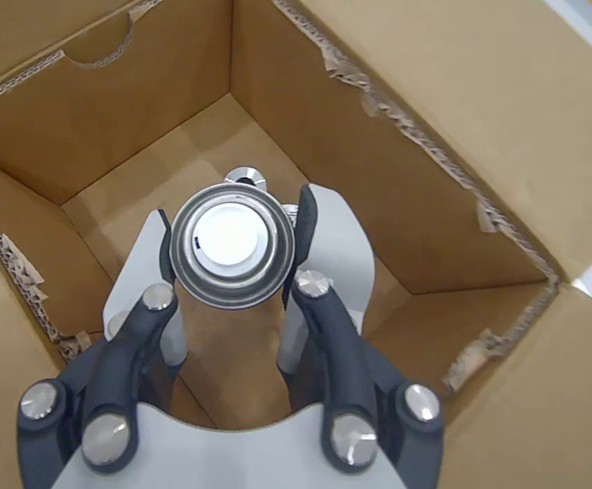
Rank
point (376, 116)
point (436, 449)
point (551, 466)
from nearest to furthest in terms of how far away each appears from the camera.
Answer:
point (436, 449), point (551, 466), point (376, 116)

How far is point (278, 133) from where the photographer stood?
0.333 meters

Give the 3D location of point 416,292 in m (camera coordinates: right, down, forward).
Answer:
(0.110, 0.047, 0.341)

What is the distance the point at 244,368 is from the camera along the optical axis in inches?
12.18

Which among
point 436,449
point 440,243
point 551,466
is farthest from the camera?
point 440,243

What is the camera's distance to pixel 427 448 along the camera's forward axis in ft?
0.240

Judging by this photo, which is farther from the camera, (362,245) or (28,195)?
(28,195)

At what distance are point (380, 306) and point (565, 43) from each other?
0.823ft

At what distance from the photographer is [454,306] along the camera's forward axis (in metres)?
0.268

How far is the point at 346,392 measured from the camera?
0.234ft

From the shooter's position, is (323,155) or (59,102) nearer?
(59,102)

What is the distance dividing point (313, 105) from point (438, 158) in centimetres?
10.5

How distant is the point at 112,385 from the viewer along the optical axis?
6.7cm

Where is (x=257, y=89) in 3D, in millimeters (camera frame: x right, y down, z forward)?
(-38, -146, 305)

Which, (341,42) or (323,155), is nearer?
(341,42)

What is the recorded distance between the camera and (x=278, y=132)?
0.332 meters

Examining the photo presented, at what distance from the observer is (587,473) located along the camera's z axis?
181 millimetres

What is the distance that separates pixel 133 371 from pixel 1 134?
8.52 inches

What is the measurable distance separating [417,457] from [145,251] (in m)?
0.086

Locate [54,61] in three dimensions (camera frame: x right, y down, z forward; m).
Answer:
(-0.149, -0.110, 0.171)

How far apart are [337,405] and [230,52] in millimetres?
313

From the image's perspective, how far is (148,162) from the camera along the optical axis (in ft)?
1.045

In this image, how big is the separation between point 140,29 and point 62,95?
71 millimetres
